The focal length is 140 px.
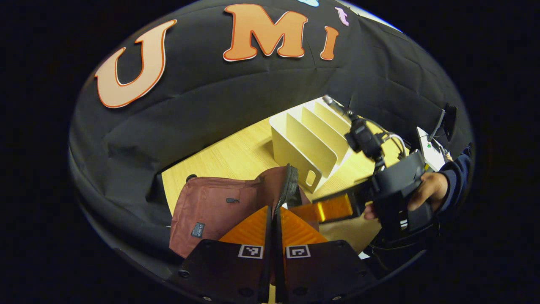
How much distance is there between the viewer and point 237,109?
0.525 m

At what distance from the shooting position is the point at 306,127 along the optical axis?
41.6cm

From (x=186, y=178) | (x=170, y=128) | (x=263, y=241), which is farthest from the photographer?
(x=186, y=178)

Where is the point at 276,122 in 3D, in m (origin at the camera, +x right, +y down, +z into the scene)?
(0.023, -0.113, 0.441)

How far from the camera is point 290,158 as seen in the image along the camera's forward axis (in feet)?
1.384

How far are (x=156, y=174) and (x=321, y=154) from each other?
2.351 feet

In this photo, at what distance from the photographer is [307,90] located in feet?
2.276

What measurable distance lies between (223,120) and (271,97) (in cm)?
25.5

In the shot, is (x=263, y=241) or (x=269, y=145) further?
(x=269, y=145)

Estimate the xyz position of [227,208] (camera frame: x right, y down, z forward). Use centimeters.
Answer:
(-11.3, 17.0, 31.8)

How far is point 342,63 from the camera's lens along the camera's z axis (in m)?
0.670

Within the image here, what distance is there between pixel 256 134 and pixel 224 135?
0.152m

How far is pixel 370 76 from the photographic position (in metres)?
0.816

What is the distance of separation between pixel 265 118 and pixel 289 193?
0.606 meters

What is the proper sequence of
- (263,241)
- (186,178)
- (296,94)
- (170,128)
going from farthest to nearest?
(296,94), (186,178), (170,128), (263,241)

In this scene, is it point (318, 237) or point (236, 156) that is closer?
point (318, 237)

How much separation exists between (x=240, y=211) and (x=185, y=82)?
45.2 centimetres

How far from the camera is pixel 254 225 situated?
0.331 feet

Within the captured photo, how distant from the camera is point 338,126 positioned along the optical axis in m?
0.482

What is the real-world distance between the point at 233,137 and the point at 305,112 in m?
0.358

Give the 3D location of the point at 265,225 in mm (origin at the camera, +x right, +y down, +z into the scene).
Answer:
(-3, 72, 101)

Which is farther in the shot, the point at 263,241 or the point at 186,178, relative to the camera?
the point at 186,178

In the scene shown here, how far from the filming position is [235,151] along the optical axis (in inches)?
22.51
